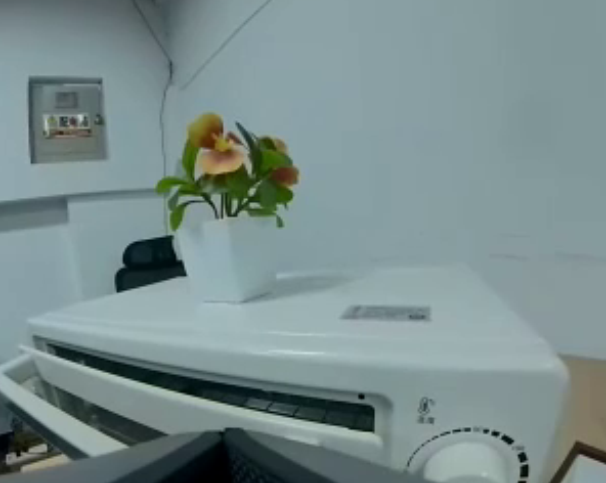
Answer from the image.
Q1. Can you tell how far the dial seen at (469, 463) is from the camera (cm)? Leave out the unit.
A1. 10.1

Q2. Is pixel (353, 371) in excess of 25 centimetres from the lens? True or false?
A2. false

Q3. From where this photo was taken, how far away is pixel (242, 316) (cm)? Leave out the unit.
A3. 20.2

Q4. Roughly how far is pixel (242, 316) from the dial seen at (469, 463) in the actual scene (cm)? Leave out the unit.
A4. 15.3

